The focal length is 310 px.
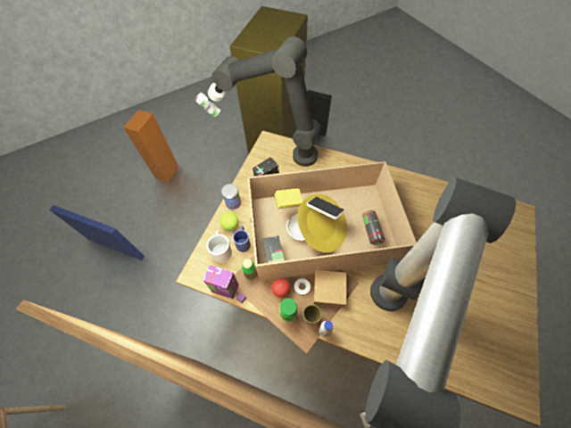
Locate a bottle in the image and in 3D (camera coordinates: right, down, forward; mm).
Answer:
(249, 269), at (-138, 214, 1179)

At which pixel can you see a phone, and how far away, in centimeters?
(326, 207), 126.3 centimeters

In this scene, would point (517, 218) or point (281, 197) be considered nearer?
point (281, 197)

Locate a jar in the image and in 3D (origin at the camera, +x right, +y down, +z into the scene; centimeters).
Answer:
[288,309], at (1.1, 34.1, 109.4)

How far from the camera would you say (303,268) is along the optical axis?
1200 millimetres

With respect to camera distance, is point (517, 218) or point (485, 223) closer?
point (485, 223)

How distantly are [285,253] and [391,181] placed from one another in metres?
0.541

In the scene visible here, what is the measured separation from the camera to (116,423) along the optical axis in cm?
170.2

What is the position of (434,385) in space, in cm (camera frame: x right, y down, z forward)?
(24.2, 27.9, 50.1)

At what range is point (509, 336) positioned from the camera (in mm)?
1138

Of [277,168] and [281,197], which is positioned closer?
[281,197]

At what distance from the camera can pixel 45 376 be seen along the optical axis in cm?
182.3

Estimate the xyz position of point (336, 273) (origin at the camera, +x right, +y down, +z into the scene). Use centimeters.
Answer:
(20.2, 23.4, 121.4)

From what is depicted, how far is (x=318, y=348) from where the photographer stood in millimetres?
1885

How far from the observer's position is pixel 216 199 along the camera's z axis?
2.439 m

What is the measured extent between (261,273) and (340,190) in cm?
56.9

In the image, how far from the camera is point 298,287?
121.9 centimetres

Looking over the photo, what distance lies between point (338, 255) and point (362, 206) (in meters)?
0.387

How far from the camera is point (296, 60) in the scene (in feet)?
3.620

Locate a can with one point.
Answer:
(231, 196)

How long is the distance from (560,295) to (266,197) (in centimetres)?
208.3
